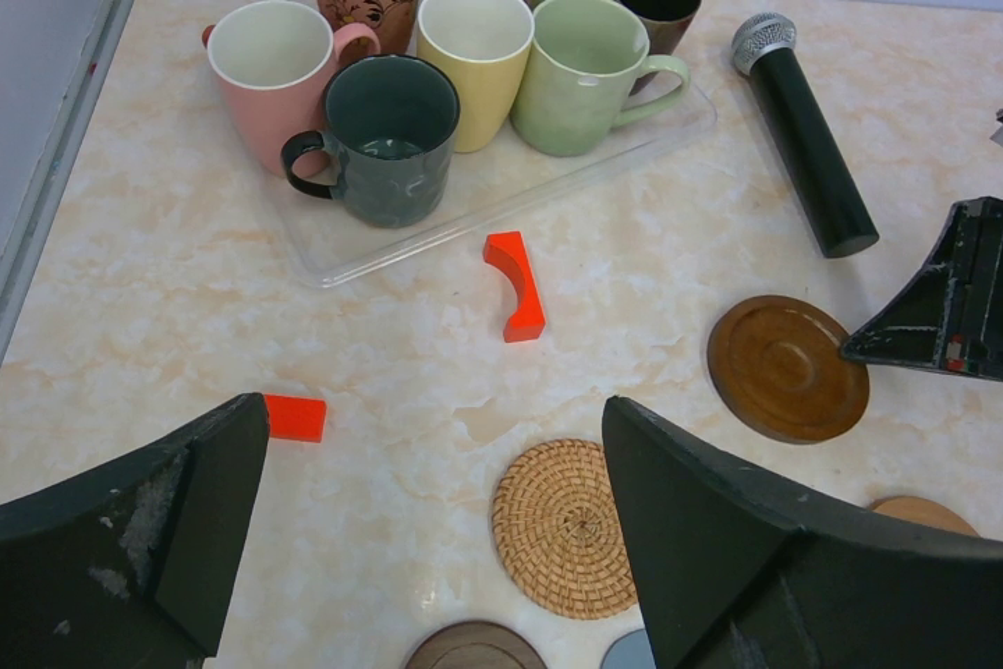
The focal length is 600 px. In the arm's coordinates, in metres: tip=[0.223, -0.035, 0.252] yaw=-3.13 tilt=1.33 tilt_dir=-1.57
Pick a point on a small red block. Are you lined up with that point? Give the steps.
Small red block: pixel (296, 411)
Where the gripper would land if it went straight down: (410, 542)
Error right in the image ≈ -0.073 m
Error up in the image ≈ 0.077 m
Image right, in the arm's axes = (cos(yaw), sin(yaw)) = (cos(-3.13), sin(-3.13)) = (-1.000, -0.012)
Image up, in the arm's axes = (-sin(yaw), cos(yaw)) = (0.012, -1.000)
Move = error right × image right + error up × image up = -0.073 × (-1.000, -0.012) + 0.077 × (0.012, -1.000) = (0.074, -0.076) m
New position = tip + move = (0.223, -0.035) + (0.074, -0.076) = (0.297, -0.111) m
Distance to move = √(0.074² + (-0.076)²) = 0.106 m
Lined up (within 0.02 m)? 0.106 ≥ 0.02, so no
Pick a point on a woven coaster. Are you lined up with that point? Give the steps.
Woven coaster: pixel (553, 512)
Where the gripper would land if it went straight down: (410, 542)
Error right in the image ≈ 0.089 m
Error up in the image ≈ 0.017 m
Image right, in the arm's axes = (cos(yaw), sin(yaw)) = (cos(-3.13), sin(-3.13)) = (-1.000, -0.012)
Image up, in the arm's axes = (-sin(yaw), cos(yaw)) = (0.012, -1.000)
Move = error right × image right + error up × image up = 0.089 × (-1.000, -0.012) + 0.017 × (0.012, -1.000) = (-0.089, -0.018) m
New position = tip + move = (0.223, -0.035) + (-0.089, -0.018) = (0.134, -0.053) m
Distance to move = √((-0.089)² + (-0.018)²) = 0.091 m
Lined up (within 0.02 m)? 0.091 ≥ 0.02, so no
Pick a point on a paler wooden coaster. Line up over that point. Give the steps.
Paler wooden coaster: pixel (791, 389)
Where the gripper would land if it went straight down: (410, 542)
Error right in the image ≈ 0.264 m
Error up in the image ≈ 0.101 m
Image right, in the arm's axes = (cos(yaw), sin(yaw)) = (cos(-3.13), sin(-3.13)) = (-1.000, -0.012)
Image up, in the arm's axes = (-sin(yaw), cos(yaw)) = (0.012, -1.000)
Move = error right × image right + error up × image up = 0.264 × (-1.000, -0.012) + 0.101 × (0.012, -1.000) = (-0.263, -0.104) m
New position = tip + move = (0.223, -0.035) + (-0.263, -0.104) = (-0.040, -0.139) m
Distance to move = √((-0.263)² + (-0.104)²) = 0.283 m
Lined up before the move (within 0.02 m)? 0.283 ≥ 0.02, so no
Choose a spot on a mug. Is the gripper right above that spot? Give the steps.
Mug: pixel (389, 98)
Where the gripper would land if it went straight down: (410, 542)
Error right in the image ≈ -0.021 m
Error up in the image ≈ 0.295 m
Image right, in the arm's axes = (cos(yaw), sin(yaw)) = (cos(-3.13), sin(-3.13)) = (-1.000, -0.012)
Image up, in the arm's axes = (-sin(yaw), cos(yaw)) = (0.012, -1.000)
Move = error right × image right + error up × image up = -0.021 × (-1.000, -0.012) + 0.295 × (0.012, -1.000) = (0.025, -0.295) m
New position = tip + move = (0.223, -0.035) + (0.025, -0.295) = (0.248, -0.330) m
Distance to move = √(0.025² + (-0.295)²) = 0.296 m
Lined up (within 0.02 m)? 0.296 ≥ 0.02, so no
